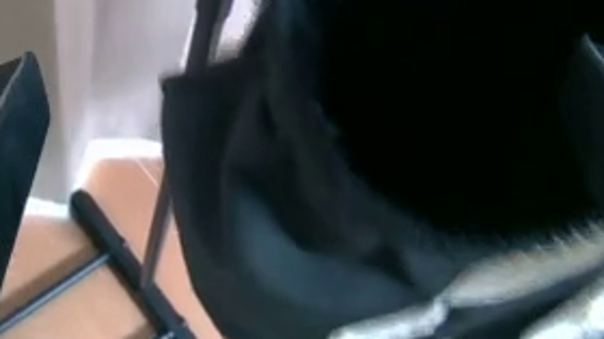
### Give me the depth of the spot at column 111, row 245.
Relative to the camera, the spot at column 111, row 245 sits at a depth of 115.6 cm.

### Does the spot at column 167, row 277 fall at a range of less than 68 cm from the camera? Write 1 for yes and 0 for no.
0

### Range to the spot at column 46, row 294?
The depth at the spot at column 46, row 294 is 109.8 cm.

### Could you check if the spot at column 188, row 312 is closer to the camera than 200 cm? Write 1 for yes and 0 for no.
1

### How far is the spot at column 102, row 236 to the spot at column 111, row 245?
The Euclidean distance from the spot at column 102, row 236 to the spot at column 111, row 245 measures 2.1 cm.

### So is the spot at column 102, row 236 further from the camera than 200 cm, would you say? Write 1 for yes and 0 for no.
0

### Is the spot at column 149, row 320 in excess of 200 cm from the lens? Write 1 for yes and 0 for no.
0

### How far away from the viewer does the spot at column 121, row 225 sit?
The distance between the lens and the spot at column 121, row 225 is 119.2 cm.

